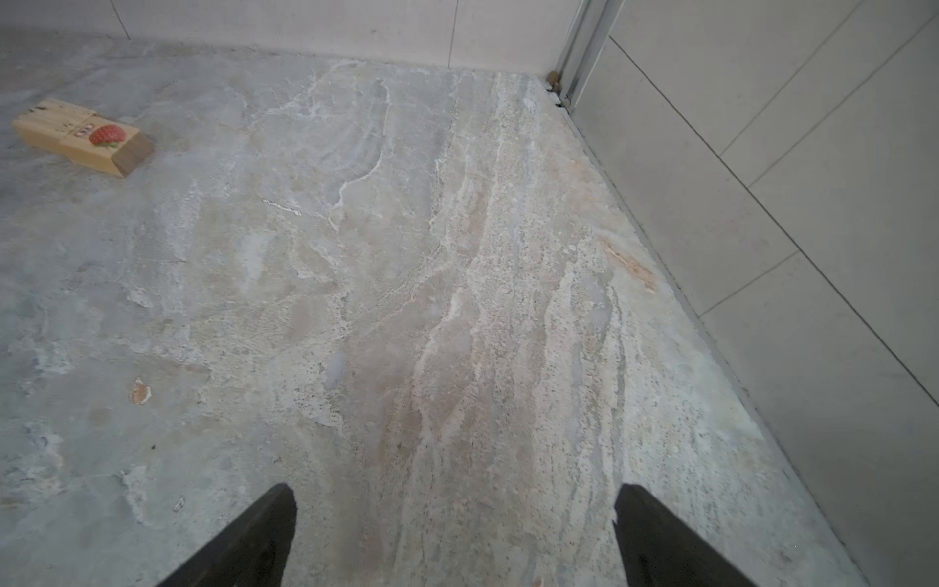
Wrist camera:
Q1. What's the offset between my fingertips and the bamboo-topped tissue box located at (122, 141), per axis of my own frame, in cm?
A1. 21.3 cm to the left, 8.5 cm up and 16.8 cm forward from the fingertips.

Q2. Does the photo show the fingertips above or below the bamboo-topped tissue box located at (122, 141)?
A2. In the photo, the fingertips are below the bamboo-topped tissue box located at (122, 141).

